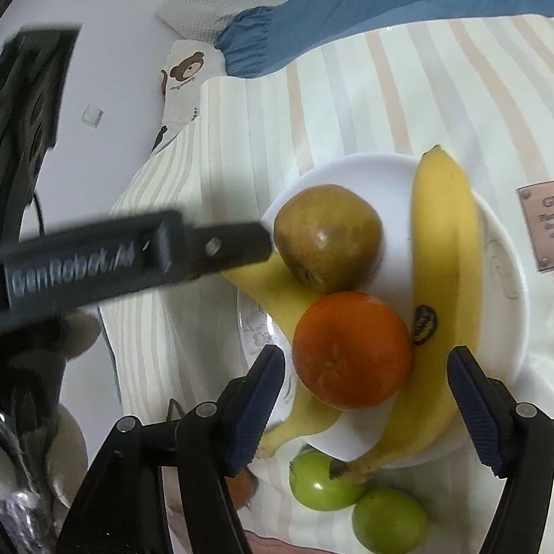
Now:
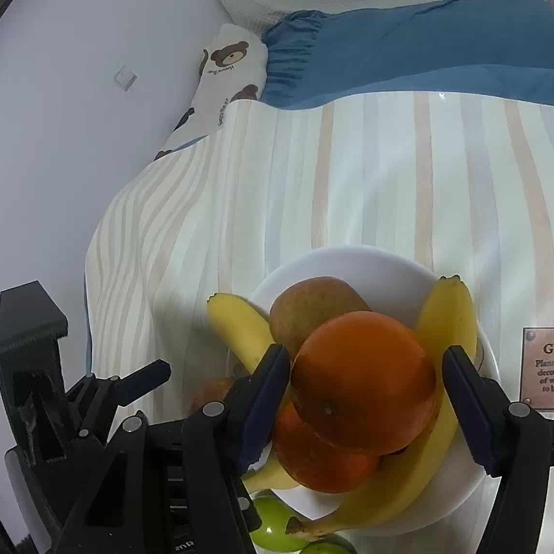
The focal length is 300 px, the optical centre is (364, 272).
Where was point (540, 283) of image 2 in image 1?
[521, 149]
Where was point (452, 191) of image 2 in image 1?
[419, 98]
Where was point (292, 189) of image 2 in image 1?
[272, 137]
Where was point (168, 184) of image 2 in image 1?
[156, 176]
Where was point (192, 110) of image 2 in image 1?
[165, 128]
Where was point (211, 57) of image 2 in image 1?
[170, 74]
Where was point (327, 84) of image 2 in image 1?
hidden
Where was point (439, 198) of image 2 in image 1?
[408, 107]
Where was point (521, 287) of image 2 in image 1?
[504, 155]
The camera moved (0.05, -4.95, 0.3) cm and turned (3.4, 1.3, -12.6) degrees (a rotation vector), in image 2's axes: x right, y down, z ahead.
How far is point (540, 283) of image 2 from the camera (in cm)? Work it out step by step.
In image 1: (521, 149)
Lens distortion: too large to triangulate
Depth by eye ≈ 15.3 cm
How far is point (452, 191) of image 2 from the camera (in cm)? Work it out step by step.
In image 1: (419, 98)
Lens distortion: too large to triangulate
Depth by eye ≈ 19.9 cm
